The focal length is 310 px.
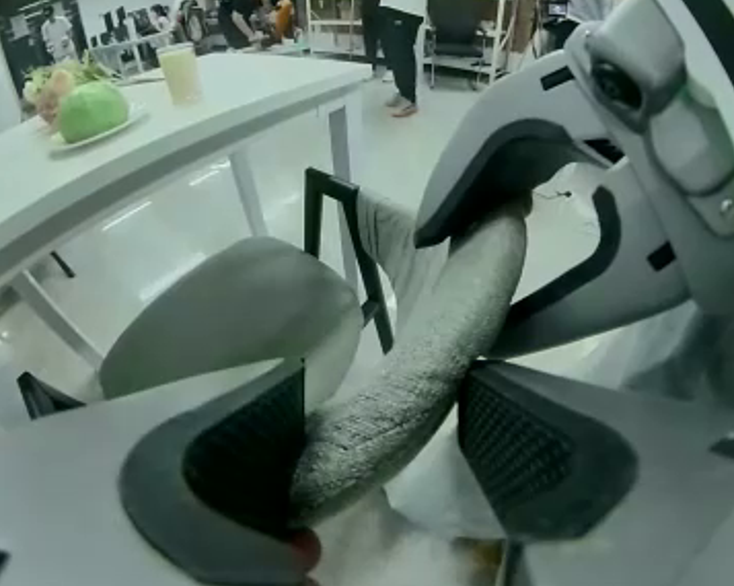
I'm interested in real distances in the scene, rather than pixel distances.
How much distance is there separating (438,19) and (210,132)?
11.661ft

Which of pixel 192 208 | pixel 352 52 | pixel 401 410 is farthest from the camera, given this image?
pixel 352 52

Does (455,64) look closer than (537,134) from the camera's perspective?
No

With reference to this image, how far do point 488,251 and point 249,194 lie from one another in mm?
1087

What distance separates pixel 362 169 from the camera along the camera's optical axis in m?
0.65

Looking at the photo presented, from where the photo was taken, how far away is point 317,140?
192.7cm

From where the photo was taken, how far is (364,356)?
3.285ft

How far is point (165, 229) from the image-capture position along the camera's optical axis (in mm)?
1373

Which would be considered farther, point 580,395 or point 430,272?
point 430,272

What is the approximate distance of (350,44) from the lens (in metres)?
3.48

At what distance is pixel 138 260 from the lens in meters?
1.24

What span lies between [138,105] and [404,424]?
0.53 meters

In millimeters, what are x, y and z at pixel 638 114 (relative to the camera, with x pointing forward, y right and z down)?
(60, 79, -46)

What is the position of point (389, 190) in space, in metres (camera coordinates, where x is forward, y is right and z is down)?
(1.534, 0.118, -0.529)

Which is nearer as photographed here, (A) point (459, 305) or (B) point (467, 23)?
(A) point (459, 305)

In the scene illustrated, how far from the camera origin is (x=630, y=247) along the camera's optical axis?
82 mm

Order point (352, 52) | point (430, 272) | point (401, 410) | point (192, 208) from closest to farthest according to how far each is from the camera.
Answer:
point (401, 410) → point (430, 272) → point (192, 208) → point (352, 52)

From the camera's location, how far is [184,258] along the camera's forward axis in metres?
1.25

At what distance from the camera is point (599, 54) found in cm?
5.5

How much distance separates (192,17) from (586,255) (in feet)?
19.88

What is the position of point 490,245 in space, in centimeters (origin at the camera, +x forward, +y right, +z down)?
(11.8, 5.0, -1.7)

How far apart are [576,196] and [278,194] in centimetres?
164.3

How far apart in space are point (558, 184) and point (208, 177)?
2102mm
